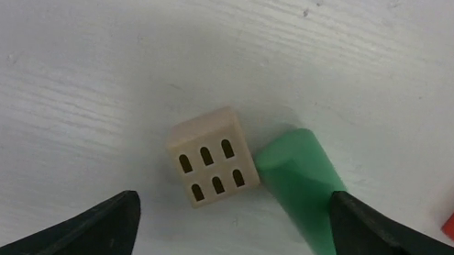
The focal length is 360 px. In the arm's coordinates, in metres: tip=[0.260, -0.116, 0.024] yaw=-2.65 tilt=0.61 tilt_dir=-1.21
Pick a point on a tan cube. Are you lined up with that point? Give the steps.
Tan cube: at (213, 157)
Going straight down, the gripper lands at: (227, 195)
Error right in the picture ≈ -0.007 m
Error up in the picture ≈ 0.025 m
Picture right, in the arm's axes = (cos(yaw), sin(yaw)) = (cos(-2.65), sin(-2.65)) = (-0.882, -0.472)
Picture up, in the arm's axes = (-sin(yaw), cos(yaw)) = (0.472, -0.882)
Move = error right × picture right + error up × picture up = -0.007 × (-0.882, -0.472) + 0.025 × (0.472, -0.882) = (0.018, -0.019) m
Goal = tip + move = (0.260, -0.116) + (0.018, -0.019) = (0.278, -0.135) m
Length of the move = √(0.018² + (-0.019)²) = 0.026 m
Lined up (within 0.02 m)? 0.026 ≥ 0.02, so no
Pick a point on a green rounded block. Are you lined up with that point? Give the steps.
Green rounded block: at (302, 190)
Going straight down, the gripper lands at: (227, 195)
Error right in the picture ≈ 0.029 m
Error up in the picture ≈ 0.010 m
Picture right, in the arm's axes = (cos(yaw), sin(yaw)) = (cos(-2.65), sin(-2.65)) = (-0.882, -0.472)
Picture up, in the arm's axes = (-sin(yaw), cos(yaw)) = (0.472, -0.882)
Move = error right × picture right + error up × picture up = 0.029 × (-0.882, -0.472) + 0.010 × (0.472, -0.882) = (-0.021, -0.023) m
Goal = tip + move = (0.260, -0.116) + (-0.021, -0.023) = (0.239, -0.139) m
Length of the move = √((-0.021)² + (-0.023)²) = 0.031 m
Lined up (within 0.02 m)? 0.031 ≥ 0.02, so no
